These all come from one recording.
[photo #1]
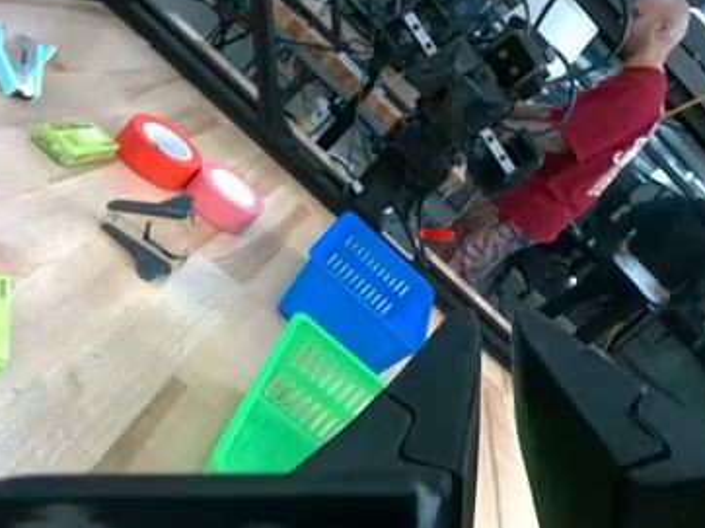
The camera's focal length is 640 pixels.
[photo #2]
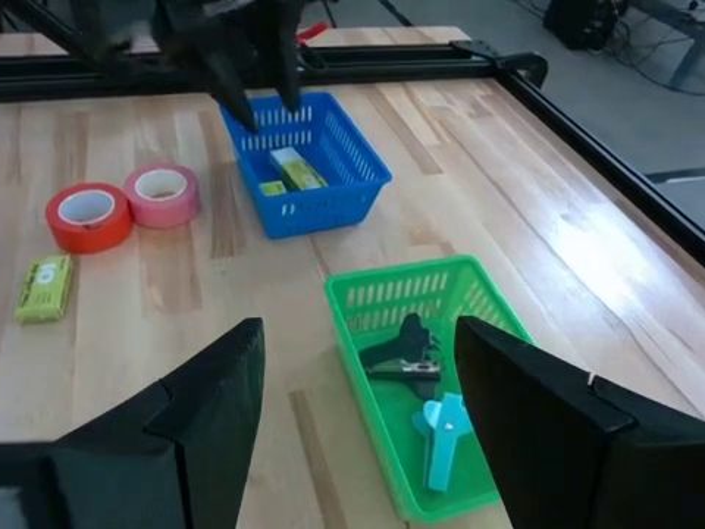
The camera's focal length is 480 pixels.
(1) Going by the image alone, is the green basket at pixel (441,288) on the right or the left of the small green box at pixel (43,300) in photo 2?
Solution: Right.
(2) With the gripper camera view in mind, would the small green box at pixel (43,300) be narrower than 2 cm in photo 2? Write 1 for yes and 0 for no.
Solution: 0
